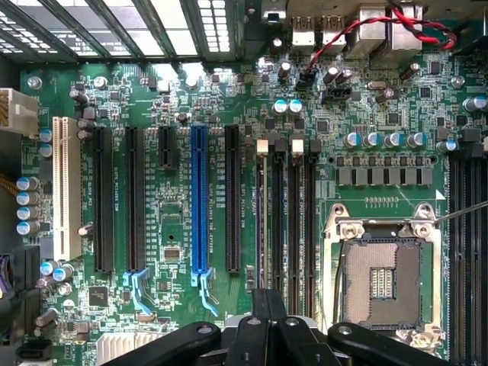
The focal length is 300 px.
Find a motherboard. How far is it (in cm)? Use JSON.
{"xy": [187, 186], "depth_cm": 19.3}
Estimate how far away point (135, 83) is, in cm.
19.2
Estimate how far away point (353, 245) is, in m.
0.191
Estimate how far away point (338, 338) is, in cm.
8.9
